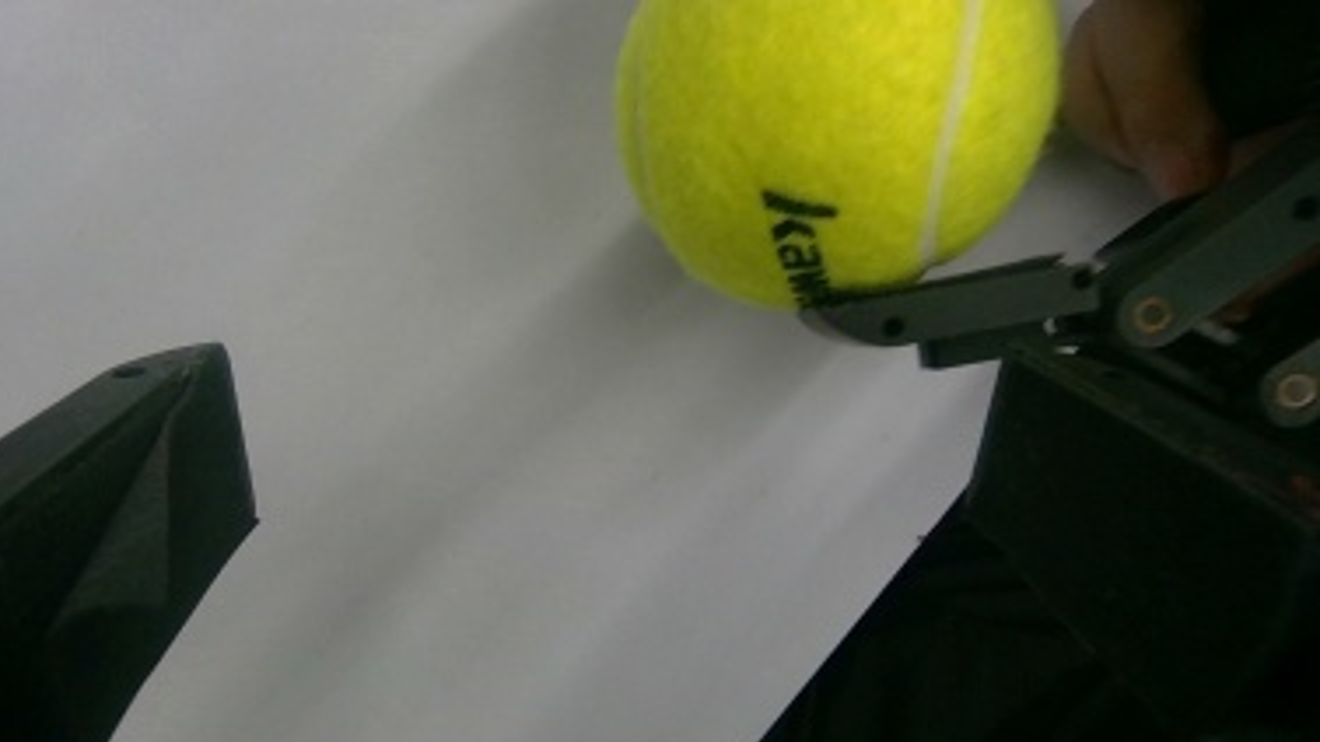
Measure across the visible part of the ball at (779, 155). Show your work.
Physical size ≈ 6.2 cm
Edges: (621, 155), (1034, 155)
Size in pixels = 1034 - 621 = 413 px
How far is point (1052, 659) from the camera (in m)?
0.239
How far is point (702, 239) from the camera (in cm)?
11.9
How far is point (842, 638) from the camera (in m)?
0.222
